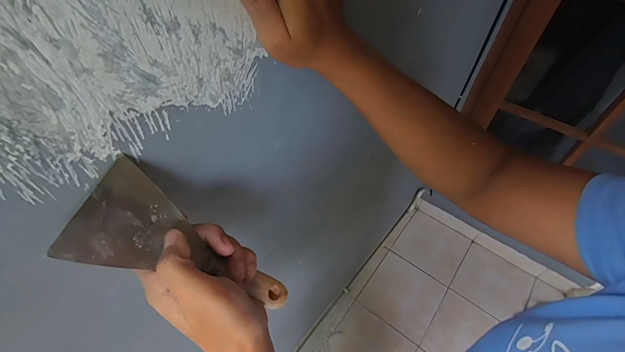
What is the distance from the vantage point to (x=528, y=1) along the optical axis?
939 millimetres

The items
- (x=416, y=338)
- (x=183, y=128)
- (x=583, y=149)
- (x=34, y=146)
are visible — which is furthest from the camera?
(x=416, y=338)

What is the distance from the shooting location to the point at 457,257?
141.5 cm

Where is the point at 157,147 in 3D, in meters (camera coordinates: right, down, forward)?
(-0.116, -0.021, 0.241)

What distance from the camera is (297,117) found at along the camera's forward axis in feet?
1.28

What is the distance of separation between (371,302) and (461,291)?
39.1 cm

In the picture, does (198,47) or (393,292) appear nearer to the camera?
(198,47)

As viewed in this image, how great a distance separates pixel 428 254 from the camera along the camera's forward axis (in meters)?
1.45

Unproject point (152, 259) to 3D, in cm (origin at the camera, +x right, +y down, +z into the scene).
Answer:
(-11.2, 5.9, 22.5)

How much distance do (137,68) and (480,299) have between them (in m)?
1.52

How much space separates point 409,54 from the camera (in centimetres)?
109.6

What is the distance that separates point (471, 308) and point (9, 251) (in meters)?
1.51

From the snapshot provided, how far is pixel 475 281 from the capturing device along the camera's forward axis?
4.519ft

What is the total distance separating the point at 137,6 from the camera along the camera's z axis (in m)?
0.18

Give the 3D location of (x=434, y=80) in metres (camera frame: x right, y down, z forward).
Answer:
(0.443, -0.349, 1.175)

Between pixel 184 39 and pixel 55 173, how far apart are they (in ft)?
0.37

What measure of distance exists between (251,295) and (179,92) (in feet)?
0.55

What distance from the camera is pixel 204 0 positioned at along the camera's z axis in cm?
20.9

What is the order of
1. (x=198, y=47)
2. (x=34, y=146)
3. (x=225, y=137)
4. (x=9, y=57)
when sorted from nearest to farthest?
1. (x=9, y=57)
2. (x=34, y=146)
3. (x=198, y=47)
4. (x=225, y=137)

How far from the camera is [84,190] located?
0.699 ft

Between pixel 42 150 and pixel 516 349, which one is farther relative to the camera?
pixel 516 349

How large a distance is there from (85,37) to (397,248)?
1.45 m

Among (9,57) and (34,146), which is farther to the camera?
(34,146)
